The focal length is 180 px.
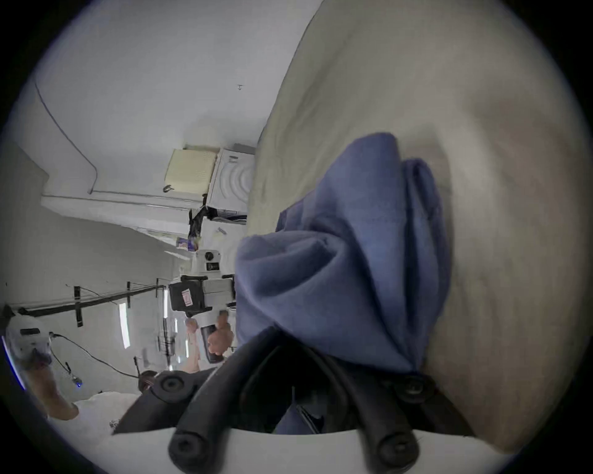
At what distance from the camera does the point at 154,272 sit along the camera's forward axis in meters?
3.49

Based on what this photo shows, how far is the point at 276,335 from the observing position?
0.260ft

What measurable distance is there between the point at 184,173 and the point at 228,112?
67.4 cm

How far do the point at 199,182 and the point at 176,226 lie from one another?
983 mm

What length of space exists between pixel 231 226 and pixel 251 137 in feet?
2.63

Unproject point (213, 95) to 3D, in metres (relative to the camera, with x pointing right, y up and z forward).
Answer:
(-0.574, 0.981, 0.865)

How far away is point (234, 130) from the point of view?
1250 millimetres

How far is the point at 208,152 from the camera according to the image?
1.39 metres

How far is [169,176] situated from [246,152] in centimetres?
77.4

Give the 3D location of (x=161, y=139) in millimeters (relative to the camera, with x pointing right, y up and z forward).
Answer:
(-1330, 967, 1212)

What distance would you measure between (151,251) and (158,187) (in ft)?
9.02

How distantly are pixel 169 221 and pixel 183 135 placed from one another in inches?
44.09

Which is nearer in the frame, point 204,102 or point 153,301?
point 204,102

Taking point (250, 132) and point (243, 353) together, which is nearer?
point (243, 353)

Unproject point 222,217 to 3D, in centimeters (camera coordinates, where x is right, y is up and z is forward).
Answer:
(-57.7, 15.7, 129.0)

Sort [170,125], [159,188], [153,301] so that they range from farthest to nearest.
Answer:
[153,301] → [159,188] → [170,125]

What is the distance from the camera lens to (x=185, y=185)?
4.420 feet

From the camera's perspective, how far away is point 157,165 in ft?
5.37

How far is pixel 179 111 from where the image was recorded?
946mm

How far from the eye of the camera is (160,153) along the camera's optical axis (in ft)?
4.66

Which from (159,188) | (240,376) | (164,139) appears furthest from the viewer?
(159,188)

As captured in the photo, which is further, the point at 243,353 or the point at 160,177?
the point at 160,177

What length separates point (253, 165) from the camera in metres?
1.38
